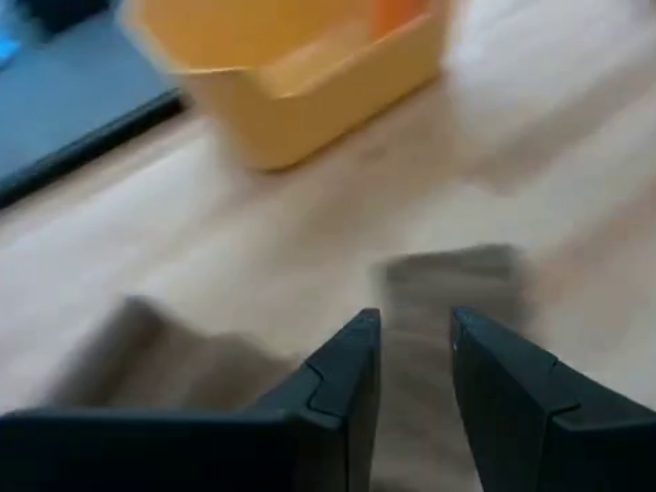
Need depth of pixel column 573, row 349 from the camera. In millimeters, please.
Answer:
257 mm
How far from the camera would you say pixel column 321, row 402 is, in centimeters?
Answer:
6.1 cm
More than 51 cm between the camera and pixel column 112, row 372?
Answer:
No
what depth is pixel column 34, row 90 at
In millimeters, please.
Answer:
2361 mm
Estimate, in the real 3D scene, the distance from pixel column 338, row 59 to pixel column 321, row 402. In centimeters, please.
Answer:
48.0 cm
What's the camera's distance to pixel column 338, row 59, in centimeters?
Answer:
48.5 cm
